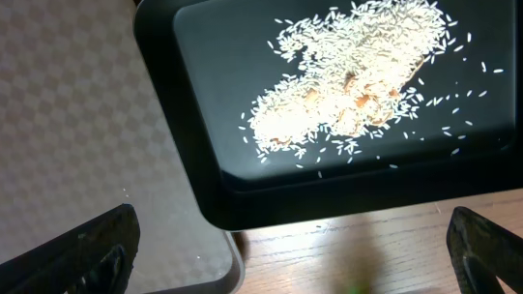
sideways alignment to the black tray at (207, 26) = 6.3 cm to the left.
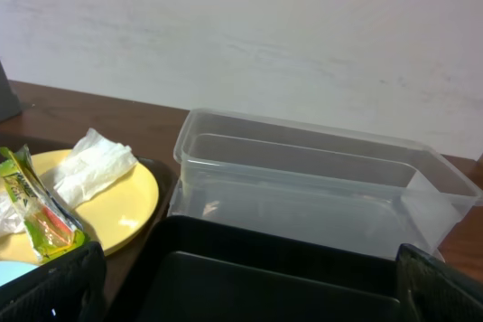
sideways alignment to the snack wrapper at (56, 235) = 17.4 cm to the left.
